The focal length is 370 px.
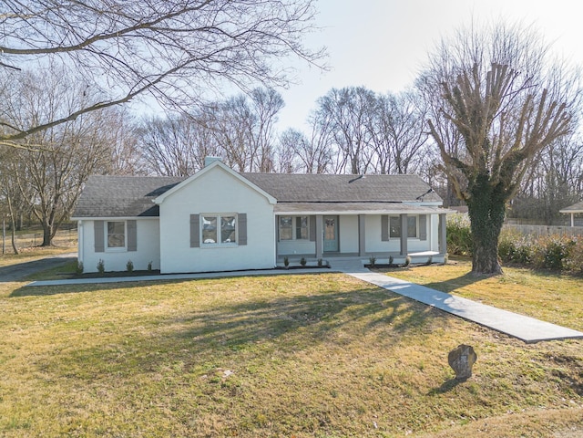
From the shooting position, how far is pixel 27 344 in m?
6.31

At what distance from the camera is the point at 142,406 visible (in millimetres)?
4273

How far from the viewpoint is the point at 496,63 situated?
13117mm

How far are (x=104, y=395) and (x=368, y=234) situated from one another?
16004 millimetres

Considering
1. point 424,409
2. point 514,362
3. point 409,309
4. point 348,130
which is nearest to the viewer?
point 424,409

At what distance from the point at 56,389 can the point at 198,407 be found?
1929 mm

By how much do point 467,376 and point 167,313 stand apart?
6238mm

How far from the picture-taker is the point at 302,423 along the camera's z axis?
4.11 m

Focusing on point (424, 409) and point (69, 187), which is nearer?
point (424, 409)

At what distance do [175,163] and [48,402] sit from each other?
124 feet

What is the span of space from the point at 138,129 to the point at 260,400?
122 feet

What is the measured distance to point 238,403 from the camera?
173 inches

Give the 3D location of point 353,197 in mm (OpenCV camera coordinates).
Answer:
(3391, -1163, 20094)

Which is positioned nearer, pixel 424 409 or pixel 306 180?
pixel 424 409

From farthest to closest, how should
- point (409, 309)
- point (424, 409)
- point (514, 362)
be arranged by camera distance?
point (409, 309) > point (514, 362) > point (424, 409)

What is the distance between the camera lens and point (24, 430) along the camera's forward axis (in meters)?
3.79

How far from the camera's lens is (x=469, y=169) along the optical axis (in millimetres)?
13781

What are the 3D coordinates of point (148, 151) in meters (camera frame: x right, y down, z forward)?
(-15.38, -7.23, 39.91)

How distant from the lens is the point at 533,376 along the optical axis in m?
5.23

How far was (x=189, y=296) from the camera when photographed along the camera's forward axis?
10.5m

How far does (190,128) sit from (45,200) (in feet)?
83.9

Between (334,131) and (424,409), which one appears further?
(334,131)

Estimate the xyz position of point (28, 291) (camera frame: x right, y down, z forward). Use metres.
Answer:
(-8.14, 2.24, 11.45)
